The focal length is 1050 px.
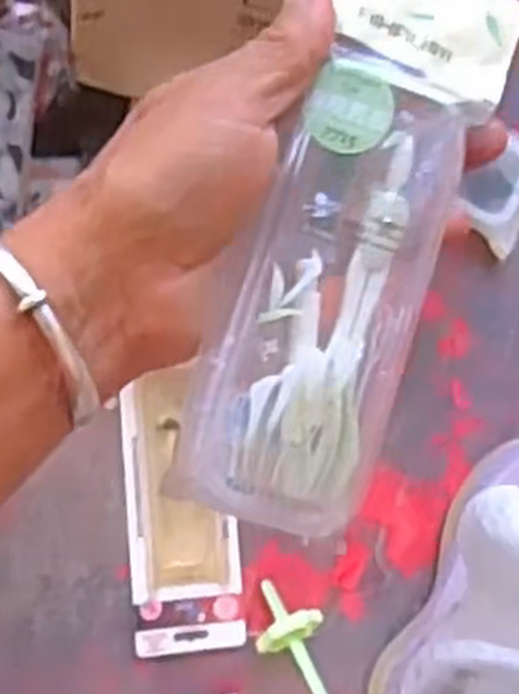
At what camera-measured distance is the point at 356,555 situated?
0.758 m

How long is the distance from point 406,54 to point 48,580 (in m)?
0.528

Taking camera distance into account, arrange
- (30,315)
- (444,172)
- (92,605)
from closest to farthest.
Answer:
1. (30,315)
2. (444,172)
3. (92,605)

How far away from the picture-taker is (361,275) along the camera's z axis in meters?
0.303

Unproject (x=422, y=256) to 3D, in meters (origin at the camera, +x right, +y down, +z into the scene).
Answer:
(0.047, -0.026, 0.304)

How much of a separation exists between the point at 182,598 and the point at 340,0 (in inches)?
20.58

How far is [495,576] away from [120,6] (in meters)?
0.404

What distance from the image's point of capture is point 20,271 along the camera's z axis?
0.899 ft

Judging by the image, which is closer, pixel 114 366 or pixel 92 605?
pixel 114 366

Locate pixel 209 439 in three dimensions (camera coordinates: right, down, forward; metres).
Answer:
(-0.014, 0.025, 0.286)

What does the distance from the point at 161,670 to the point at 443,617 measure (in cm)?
20.1

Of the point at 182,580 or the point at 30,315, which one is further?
the point at 182,580

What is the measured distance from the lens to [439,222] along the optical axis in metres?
0.305

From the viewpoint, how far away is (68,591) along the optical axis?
29.07 inches

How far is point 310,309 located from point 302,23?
0.259 ft

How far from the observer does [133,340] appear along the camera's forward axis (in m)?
0.288

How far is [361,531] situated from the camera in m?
0.757

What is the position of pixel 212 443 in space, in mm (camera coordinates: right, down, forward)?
(-13, 26, 285)

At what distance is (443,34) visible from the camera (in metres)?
0.316

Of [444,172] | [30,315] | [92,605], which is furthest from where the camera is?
[92,605]

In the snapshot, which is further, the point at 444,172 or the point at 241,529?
the point at 241,529

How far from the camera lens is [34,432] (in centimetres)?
28.1
